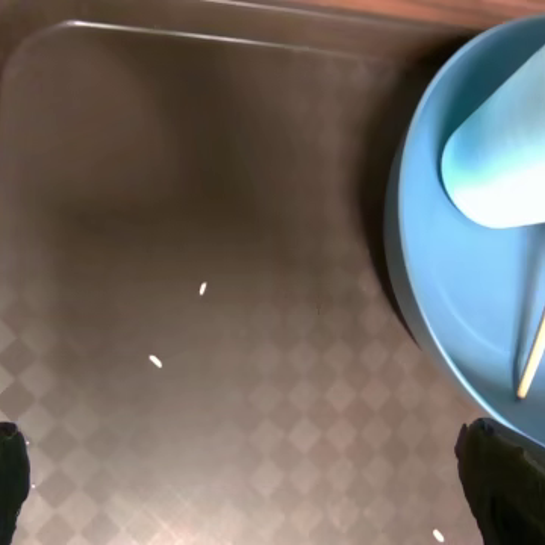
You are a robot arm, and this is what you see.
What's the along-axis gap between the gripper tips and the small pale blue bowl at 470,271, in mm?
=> roughly 152 millimetres
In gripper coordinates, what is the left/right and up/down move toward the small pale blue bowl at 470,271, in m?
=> right by 0.117 metres; down by 0.036 metres
